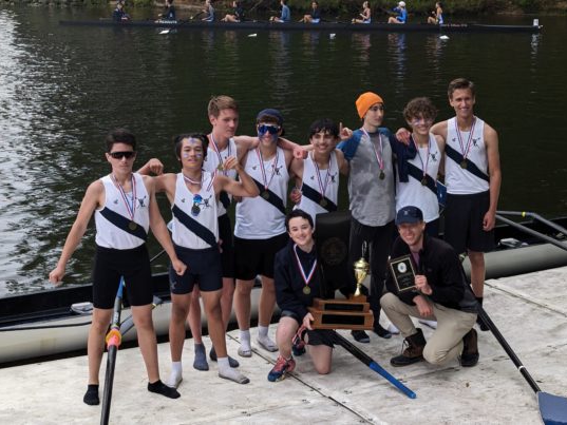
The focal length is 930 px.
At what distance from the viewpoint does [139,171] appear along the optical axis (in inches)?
295

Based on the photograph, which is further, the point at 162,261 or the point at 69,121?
the point at 69,121

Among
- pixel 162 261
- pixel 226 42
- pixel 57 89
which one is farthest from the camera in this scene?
pixel 226 42

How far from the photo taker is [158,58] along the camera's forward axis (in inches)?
1472

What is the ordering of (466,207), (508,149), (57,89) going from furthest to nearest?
(57,89), (508,149), (466,207)

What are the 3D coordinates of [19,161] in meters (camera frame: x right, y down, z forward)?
(-5.93, -1.14, 20.91)

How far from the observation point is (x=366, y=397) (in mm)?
7303

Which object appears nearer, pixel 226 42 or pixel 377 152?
pixel 377 152

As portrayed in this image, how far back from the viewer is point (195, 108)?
27524mm

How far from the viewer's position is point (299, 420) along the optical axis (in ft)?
22.6

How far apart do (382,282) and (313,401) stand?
1633 mm

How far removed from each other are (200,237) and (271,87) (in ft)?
78.9

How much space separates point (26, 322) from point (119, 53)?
99.9 ft

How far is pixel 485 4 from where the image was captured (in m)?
57.2

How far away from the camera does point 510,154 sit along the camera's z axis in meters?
22.6

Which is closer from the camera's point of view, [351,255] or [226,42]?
[351,255]

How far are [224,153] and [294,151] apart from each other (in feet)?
1.95

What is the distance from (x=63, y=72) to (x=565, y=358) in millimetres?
27958

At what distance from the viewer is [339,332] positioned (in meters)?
8.69

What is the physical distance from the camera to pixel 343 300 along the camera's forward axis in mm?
7665

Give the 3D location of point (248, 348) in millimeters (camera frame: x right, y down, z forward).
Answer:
(-306, 1195, 8163)

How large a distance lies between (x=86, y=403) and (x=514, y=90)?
26.0 metres

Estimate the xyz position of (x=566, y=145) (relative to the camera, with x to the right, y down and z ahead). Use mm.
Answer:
(7135, -1704, 23489)
